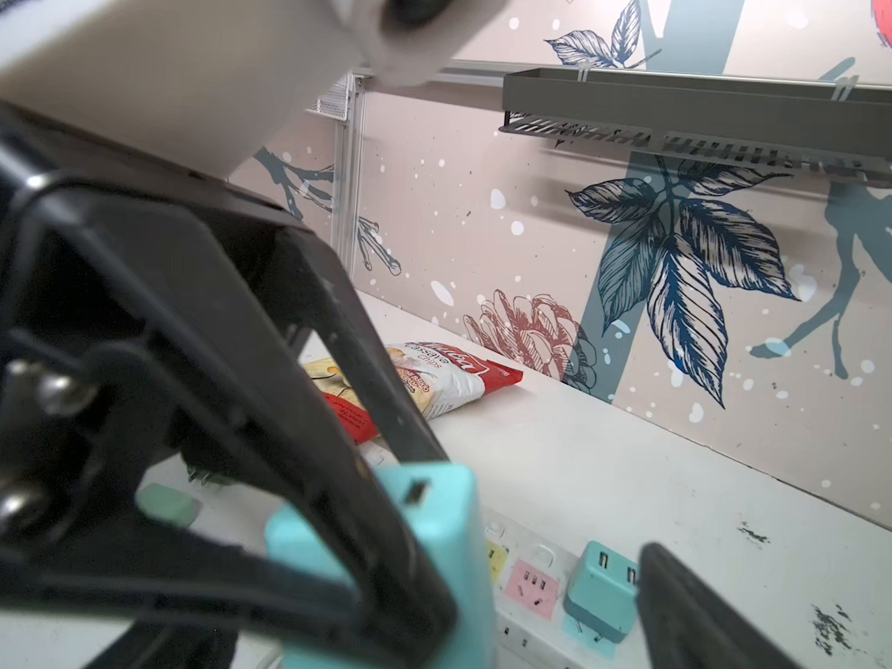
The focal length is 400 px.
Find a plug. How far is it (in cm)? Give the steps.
Location: (602, 591)
Endpoints: (588, 626), (625, 557)
Span in the image = sqrt((625 - 588)**2 + (626 - 557)**2) = 78 px
Actual span ~ 5.0 cm
Depth = focal length * actual span / span in the image = 400 * 5.0 / 78 = 25.6 cm
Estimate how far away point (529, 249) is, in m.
0.695
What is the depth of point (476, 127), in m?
0.700
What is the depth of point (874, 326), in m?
0.473
